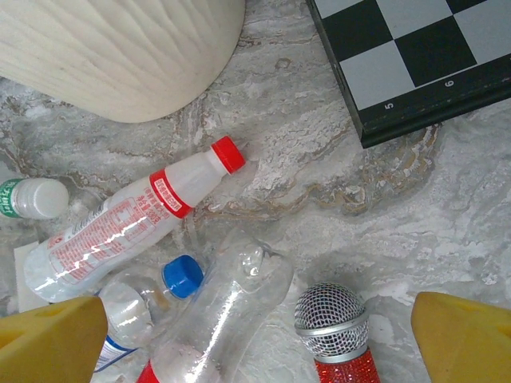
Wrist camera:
1. With x increasing to the right across the image, is the x-coordinate of the white cap @ (41, 199) less than that of the red cap @ (229, 155)?
yes
2. A puck slides from the checkerboard @ (416, 63) horizontally toward the left border of the image. Will it go over the image's central vertical line?
yes
3. With pixel x increasing to the right, is the image centre's x minus the checkerboard @ (416, 63)'s x-coordinate negative or positive?
negative
4. Imagine looking back at the camera from the far side of the scene. Would the white cap @ (41, 199) be on your right or left compared to the red cap @ (229, 155)?
right
